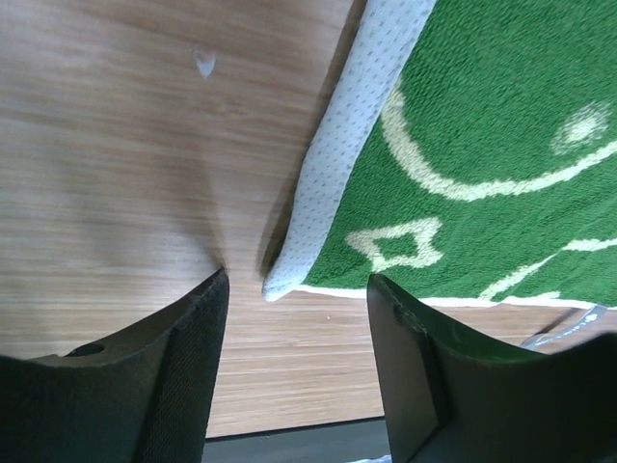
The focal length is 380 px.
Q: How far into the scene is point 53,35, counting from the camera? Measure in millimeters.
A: 81 mm.
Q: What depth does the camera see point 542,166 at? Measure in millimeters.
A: 147 mm.
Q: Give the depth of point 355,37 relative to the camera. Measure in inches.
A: 3.8 in.
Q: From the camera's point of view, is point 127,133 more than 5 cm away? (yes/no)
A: Yes.
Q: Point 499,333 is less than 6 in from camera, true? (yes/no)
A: No.
